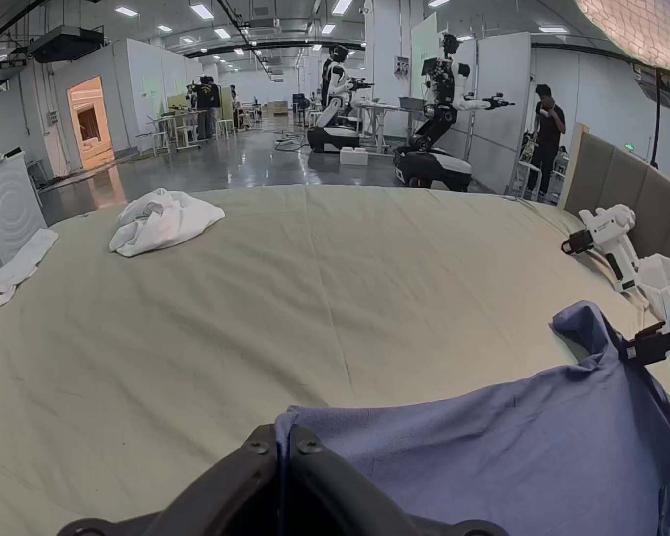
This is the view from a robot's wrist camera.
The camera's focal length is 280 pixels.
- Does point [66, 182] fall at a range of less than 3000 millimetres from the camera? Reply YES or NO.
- NO
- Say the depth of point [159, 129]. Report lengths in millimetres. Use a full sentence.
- The camera sees point [159, 129] at a depth of 4705 millimetres.
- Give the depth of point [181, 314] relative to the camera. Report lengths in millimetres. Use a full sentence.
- Seen from the camera, point [181, 314] lies at a depth of 296 millimetres.
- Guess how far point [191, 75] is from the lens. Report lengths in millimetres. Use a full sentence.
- Point [191, 75] lies at roughly 5105 millimetres from the camera.
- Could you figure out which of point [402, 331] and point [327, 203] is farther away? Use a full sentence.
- Between point [402, 331] and point [327, 203], the greater distance from the camera belongs to point [327, 203].
